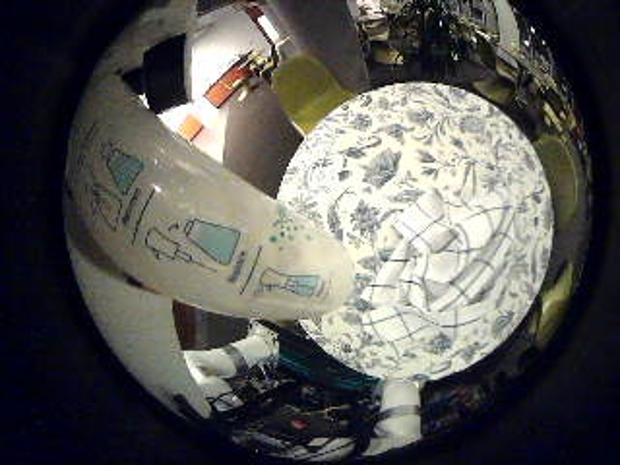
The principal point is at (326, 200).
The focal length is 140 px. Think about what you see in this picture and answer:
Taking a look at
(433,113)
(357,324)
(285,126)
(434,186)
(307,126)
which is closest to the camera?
(357,324)

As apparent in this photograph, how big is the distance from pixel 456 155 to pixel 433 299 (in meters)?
0.346

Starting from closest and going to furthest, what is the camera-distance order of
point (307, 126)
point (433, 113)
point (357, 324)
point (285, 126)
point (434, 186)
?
1. point (357, 324)
2. point (434, 186)
3. point (433, 113)
4. point (307, 126)
5. point (285, 126)

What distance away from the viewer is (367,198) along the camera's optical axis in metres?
0.347

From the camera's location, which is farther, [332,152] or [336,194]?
[332,152]

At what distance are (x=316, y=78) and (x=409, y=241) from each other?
124.0cm

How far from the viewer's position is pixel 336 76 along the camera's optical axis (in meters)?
1.091

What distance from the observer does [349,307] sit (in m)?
0.269

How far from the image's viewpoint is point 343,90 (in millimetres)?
1089

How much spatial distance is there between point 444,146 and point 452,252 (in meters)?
0.285

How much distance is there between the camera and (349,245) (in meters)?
0.321

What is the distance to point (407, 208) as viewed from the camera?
11.95 inches

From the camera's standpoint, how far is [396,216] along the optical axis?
308 millimetres

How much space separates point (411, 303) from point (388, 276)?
0.235 ft

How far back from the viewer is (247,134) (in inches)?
88.51

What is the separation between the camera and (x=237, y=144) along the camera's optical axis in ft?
7.403

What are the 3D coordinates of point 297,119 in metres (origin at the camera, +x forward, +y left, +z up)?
(1.071, 0.250, 0.597)

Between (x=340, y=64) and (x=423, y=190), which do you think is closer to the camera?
(x=423, y=190)

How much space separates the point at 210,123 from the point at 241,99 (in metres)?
1.519

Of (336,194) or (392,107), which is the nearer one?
(336,194)

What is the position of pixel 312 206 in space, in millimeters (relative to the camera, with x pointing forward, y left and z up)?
(388, 43, -31)

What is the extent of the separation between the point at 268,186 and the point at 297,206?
1.303 meters

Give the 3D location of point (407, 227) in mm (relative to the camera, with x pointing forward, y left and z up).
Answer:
(273, -161, -68)
